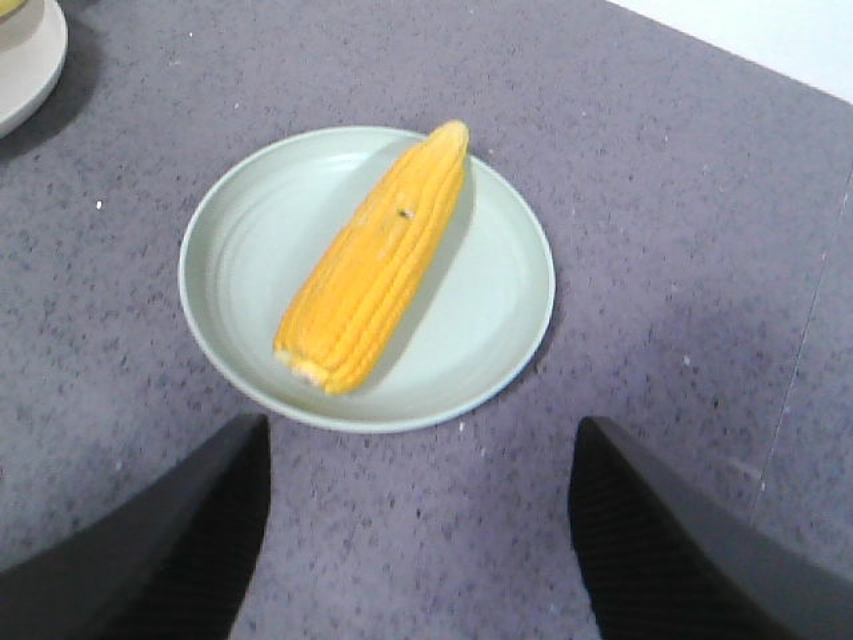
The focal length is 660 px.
[request] Are my fingertips within 14 cm of the green plate at [493, 294]?
[A] Yes
[B] No
[reply] B
